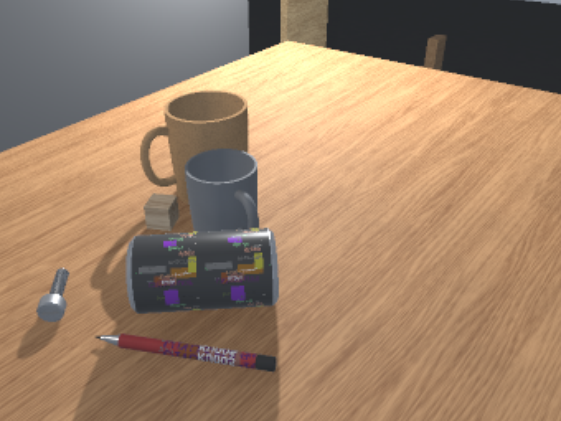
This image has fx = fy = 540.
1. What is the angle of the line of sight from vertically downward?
About 56°.
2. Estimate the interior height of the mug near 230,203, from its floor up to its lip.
About 0.07 m.
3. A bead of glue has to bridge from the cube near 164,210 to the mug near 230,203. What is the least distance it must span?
About 0.02 m.
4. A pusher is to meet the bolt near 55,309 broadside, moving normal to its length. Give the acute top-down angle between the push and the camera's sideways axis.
About 8°.
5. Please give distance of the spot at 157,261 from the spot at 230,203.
About 0.11 m.
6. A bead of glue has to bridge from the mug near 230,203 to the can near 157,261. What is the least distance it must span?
About 0.01 m.
